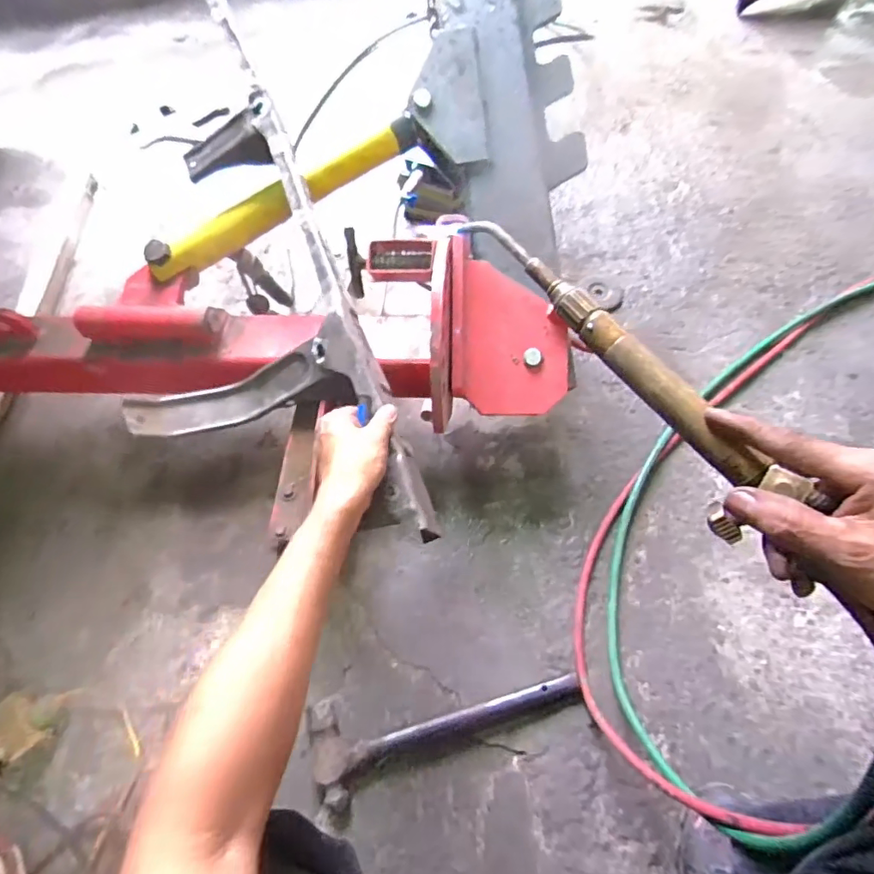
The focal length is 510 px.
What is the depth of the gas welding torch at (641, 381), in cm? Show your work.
Edges: (473, 222), (821, 511)
Actual size ≈ 32.2 cm
Size in the image = √((821 − 473)² + (511 − 222)²) = 452 px
Distance = focal length × actual size / size in the image = 510 × 32.2 / 452 = 36.3 cm
